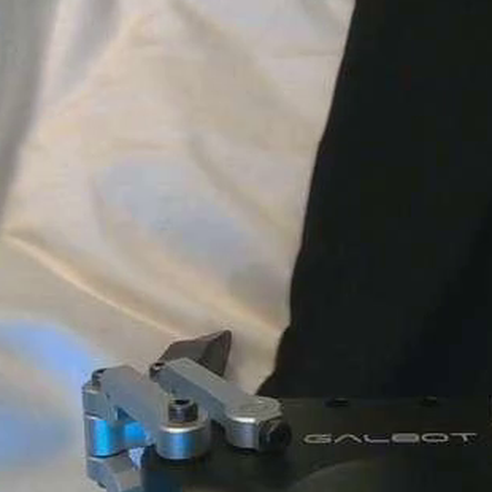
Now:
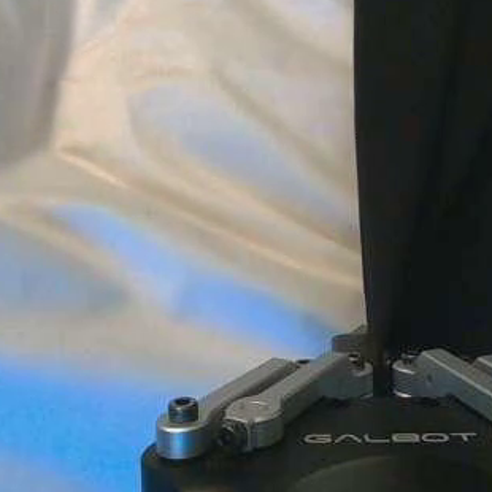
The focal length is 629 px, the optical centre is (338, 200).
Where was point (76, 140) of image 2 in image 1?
[30, 222]
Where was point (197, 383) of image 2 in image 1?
out of view
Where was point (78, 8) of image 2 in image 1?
[46, 61]
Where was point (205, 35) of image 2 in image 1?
[183, 100]
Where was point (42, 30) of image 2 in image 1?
[0, 89]
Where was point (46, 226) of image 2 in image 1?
out of view
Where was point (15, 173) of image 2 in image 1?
out of view
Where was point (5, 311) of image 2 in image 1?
out of view
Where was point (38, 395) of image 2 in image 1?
out of view
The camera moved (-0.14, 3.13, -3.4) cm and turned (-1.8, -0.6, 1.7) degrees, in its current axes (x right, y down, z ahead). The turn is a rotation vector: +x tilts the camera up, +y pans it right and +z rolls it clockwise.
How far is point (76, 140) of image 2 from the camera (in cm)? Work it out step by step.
Match in image 1: (30, 222)
Lens distortion: small
Corrected for the turn = (30, 222) rotated by (1.8, 0.6, -1.7) degrees = (39, 211)
Parallax in y = 211 - 140 = 71 px
Pixels from centre = 211 - 200 = 11 px
Depth = (focal length × move down - pixels from centre × move ahead) / parallax = (629 × 3.13 - 11 × (-3.4)) / 71 = (1968.77 - (-37.4)) / 71 = 2006.17 / 71 = 28.3 cm
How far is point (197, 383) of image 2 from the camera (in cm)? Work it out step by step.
Match in image 1: out of view, so can't triangulate
Depth ≈ 20.4 cm
